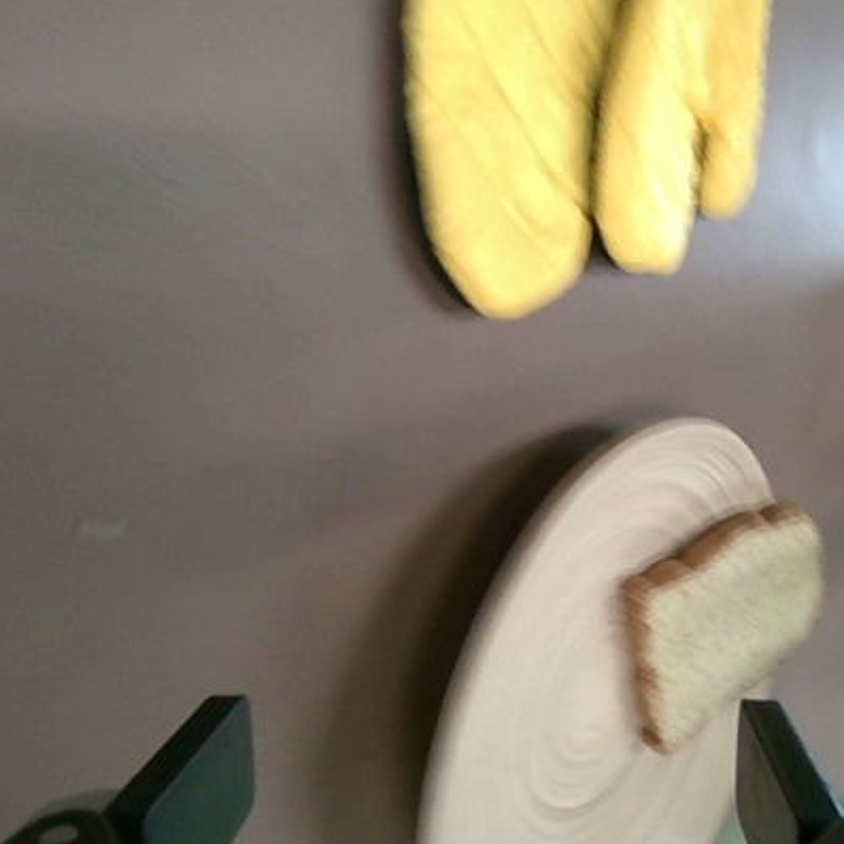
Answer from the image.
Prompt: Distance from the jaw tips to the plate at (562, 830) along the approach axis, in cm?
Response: Roughly 24.5 cm.

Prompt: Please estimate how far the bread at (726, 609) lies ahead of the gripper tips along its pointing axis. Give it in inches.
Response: It's 12.2 in.

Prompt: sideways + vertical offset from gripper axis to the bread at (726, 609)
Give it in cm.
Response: The gripper should go 11.4 cm to the right and 6.6 cm down.

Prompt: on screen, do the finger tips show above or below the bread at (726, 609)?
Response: The finger tips appear below the bread at (726, 609) in the camera image.

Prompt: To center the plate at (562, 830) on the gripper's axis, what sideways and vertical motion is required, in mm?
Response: The alignment correction needed for the plate at (562, 830) in the end effector's frame is 18 mm to the right and 163 mm down.

